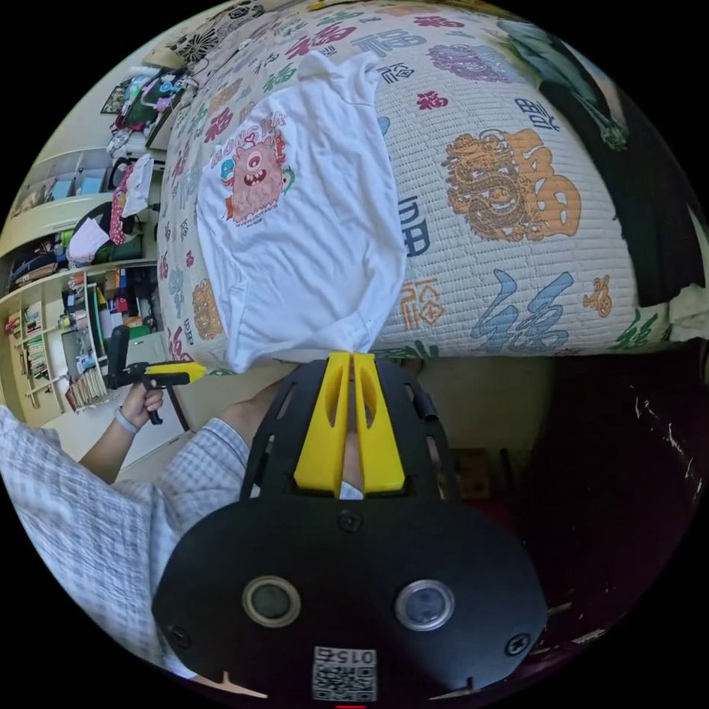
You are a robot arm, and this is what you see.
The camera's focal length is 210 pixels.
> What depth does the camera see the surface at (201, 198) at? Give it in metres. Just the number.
0.38
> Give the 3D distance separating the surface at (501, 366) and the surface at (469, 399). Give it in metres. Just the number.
0.18
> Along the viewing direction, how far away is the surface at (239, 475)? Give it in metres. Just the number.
0.35
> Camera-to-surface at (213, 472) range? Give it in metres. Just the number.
0.32
